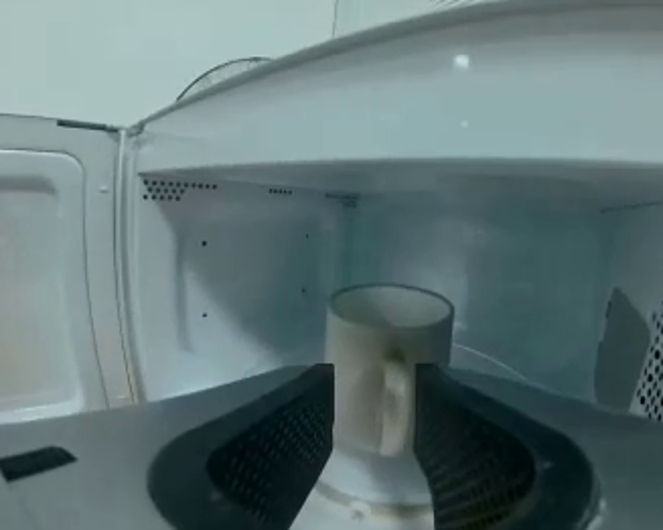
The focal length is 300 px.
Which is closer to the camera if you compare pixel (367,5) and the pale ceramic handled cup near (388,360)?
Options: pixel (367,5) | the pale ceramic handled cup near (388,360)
the pale ceramic handled cup near (388,360)
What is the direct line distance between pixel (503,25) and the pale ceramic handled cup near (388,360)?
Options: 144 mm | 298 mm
144 mm
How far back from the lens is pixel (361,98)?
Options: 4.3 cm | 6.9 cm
6.9 cm
